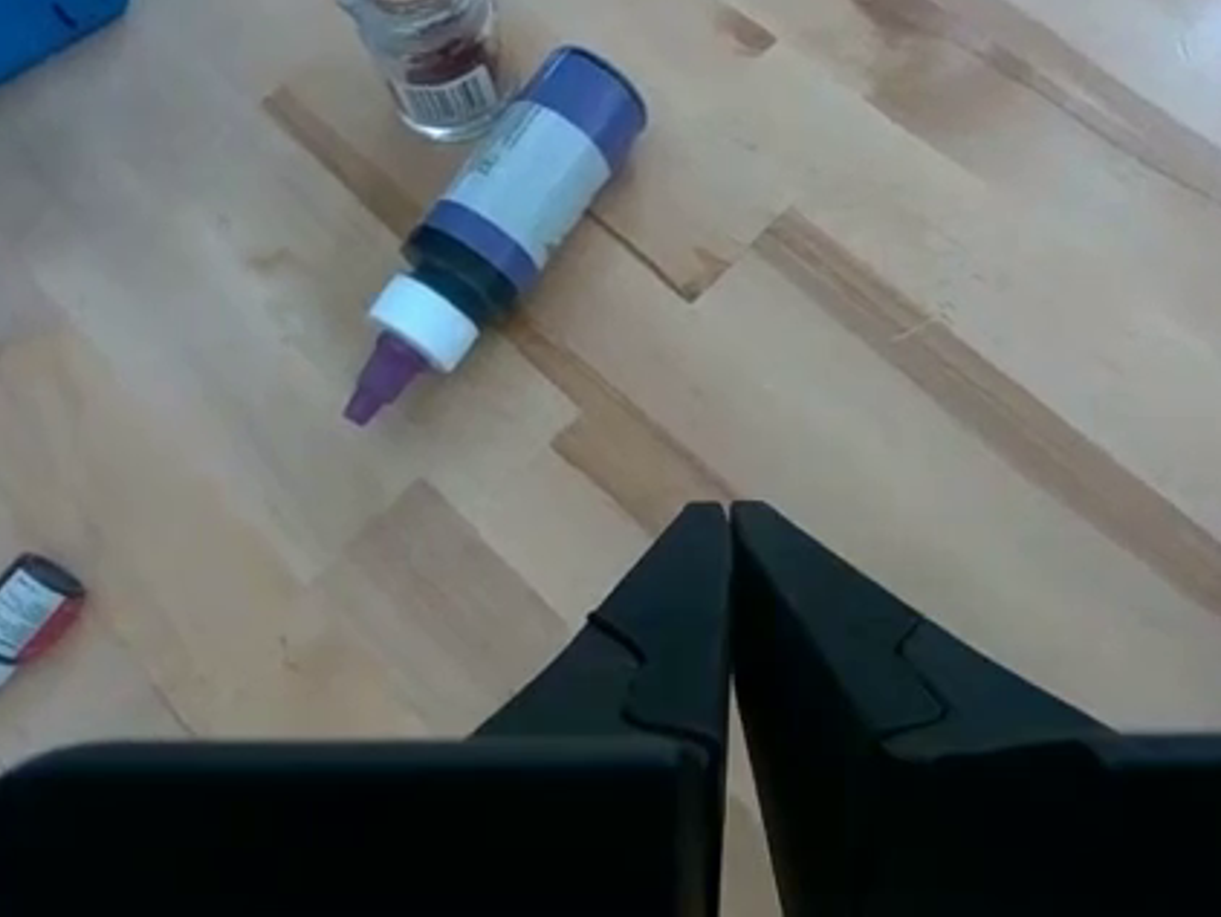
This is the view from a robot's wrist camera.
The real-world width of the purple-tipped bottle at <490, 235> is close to 3.3 centimetres.
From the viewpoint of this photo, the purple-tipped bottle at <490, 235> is 24.9 centimetres away.
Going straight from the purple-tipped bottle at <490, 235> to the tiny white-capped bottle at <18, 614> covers 15.6 centimetres.
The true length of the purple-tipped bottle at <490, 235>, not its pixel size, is 12.0 centimetres.
